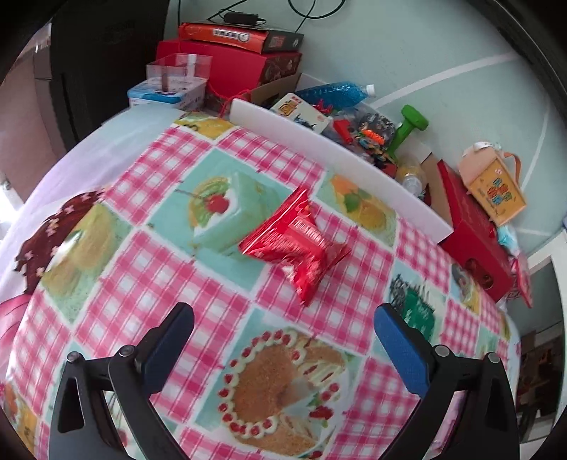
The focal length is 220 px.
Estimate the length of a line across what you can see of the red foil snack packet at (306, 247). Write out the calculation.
True span ≈ 6.3 cm
Edges: (270, 217), (330, 267)
Span in the image = √((330 − 270)² + (267 − 217)²) = 78 px
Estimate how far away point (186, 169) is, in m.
0.20
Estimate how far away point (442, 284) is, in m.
0.25
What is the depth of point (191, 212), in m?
0.19
